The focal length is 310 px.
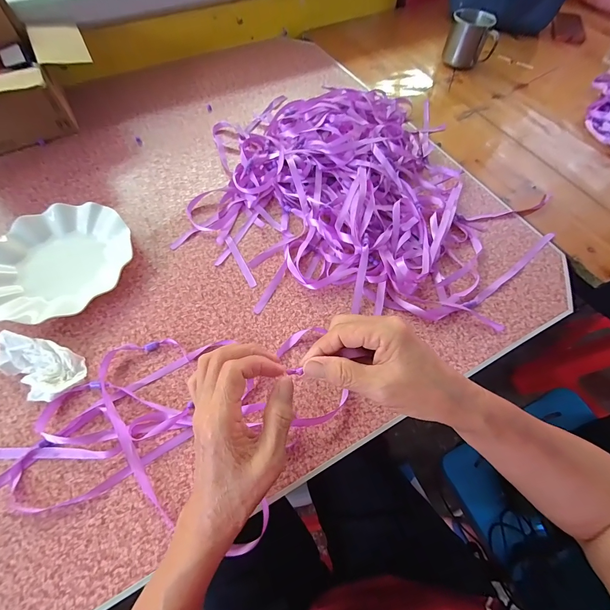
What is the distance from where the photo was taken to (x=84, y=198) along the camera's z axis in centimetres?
48.8

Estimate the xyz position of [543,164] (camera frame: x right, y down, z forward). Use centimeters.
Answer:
(41.2, -24.3, 54.5)

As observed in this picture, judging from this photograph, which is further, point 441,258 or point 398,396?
point 441,258

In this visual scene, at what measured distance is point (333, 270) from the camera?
0.42 meters

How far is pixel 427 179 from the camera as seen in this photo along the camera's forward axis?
1.752 feet

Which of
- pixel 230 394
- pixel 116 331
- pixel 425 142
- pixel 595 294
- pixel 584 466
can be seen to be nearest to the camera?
pixel 230 394

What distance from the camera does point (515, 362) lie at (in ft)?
3.62

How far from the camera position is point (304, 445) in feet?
1.07

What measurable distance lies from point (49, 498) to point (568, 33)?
133.8 cm

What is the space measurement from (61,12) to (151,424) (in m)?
0.72

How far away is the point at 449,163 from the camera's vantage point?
0.55 meters

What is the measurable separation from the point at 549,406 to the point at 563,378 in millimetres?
260

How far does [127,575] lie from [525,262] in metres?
0.58

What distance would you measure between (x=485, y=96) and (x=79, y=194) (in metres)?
0.78

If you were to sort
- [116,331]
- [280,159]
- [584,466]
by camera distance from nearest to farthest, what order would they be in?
1. [584,466]
2. [116,331]
3. [280,159]

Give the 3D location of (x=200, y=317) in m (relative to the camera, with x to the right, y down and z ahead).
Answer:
(-0.132, 0.016, 0.397)

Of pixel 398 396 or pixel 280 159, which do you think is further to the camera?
pixel 280 159

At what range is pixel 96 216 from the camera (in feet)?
1.46

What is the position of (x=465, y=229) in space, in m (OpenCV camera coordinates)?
(0.238, -0.112, 0.467)

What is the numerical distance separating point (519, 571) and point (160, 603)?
23.68 inches

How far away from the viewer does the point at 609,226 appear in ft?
1.58

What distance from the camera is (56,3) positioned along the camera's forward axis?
54.7 cm

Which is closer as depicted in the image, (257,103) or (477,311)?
(477,311)
